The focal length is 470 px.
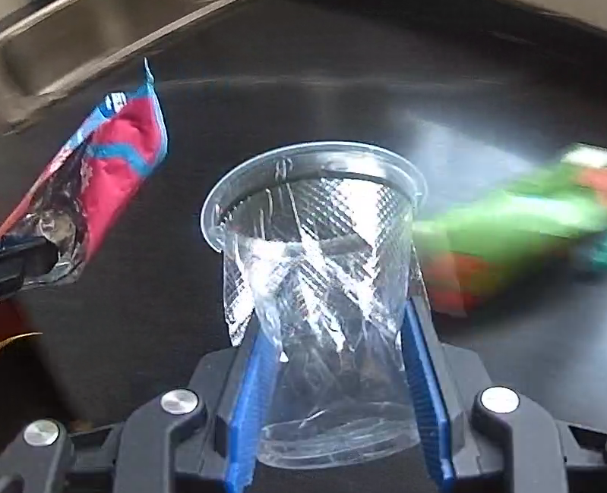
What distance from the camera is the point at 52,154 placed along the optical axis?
16.06 inches

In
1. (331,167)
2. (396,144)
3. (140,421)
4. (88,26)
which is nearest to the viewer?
(140,421)

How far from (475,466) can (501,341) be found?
180 mm

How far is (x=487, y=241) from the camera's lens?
21.4cm

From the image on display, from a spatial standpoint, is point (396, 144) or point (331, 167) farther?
point (396, 144)

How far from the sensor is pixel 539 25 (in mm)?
398

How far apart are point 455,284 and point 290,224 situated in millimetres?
119

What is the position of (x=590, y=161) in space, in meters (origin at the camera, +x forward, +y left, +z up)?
(0.228, -0.164, 0.046)

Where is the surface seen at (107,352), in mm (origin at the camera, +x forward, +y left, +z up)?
(262, 119, -66)

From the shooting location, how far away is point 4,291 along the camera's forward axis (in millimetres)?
174

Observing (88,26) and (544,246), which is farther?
(88,26)

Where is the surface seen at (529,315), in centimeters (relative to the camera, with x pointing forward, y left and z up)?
(23.6, -12.4, -4.1)

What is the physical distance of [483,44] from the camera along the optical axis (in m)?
0.427

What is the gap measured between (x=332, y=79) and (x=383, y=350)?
349 millimetres

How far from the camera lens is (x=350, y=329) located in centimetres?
11.7

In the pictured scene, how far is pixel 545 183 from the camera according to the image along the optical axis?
0.229 m

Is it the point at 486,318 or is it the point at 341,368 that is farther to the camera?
the point at 486,318

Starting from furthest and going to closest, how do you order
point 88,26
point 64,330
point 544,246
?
point 88,26
point 64,330
point 544,246

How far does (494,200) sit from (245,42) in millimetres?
376

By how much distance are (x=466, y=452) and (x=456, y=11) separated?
0.516 meters

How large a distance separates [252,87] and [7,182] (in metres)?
0.265

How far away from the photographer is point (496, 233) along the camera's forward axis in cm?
21.4

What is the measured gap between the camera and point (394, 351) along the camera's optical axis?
11.6cm
